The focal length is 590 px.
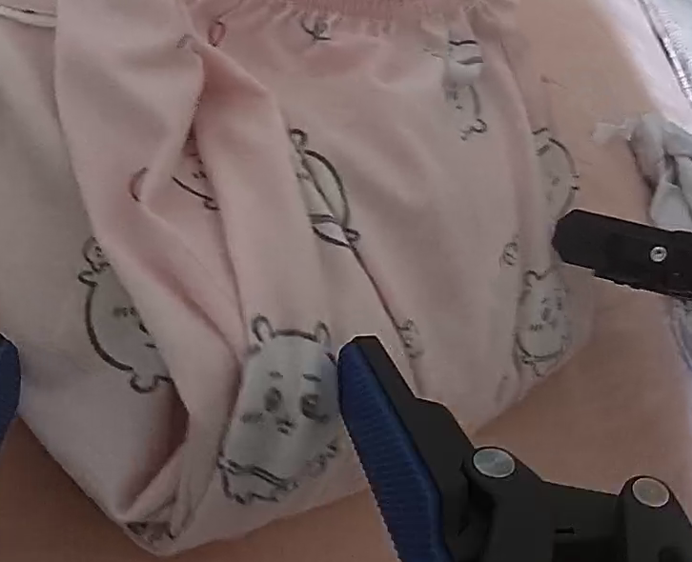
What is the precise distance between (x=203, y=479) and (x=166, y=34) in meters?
0.093

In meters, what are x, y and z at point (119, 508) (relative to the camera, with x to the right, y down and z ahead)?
(-0.044, 0.049, 0.110)

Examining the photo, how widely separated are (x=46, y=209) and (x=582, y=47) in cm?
50.2

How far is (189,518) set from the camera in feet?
0.369

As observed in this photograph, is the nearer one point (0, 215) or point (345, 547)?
point (0, 215)

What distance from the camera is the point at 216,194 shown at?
0.119m

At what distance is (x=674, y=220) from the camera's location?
39.4cm

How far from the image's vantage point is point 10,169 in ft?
0.334

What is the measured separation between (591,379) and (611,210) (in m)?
0.137

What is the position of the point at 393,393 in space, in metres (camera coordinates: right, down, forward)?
(0.009, 0.020, 0.105)

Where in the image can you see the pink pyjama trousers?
[280, 148]

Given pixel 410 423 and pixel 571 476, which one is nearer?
pixel 410 423

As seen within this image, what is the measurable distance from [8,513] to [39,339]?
56mm

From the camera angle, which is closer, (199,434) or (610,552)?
(610,552)

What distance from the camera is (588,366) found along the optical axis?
29.2cm

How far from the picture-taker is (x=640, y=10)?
735mm

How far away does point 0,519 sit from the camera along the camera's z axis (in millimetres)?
121

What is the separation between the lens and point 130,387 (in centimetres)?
11.1
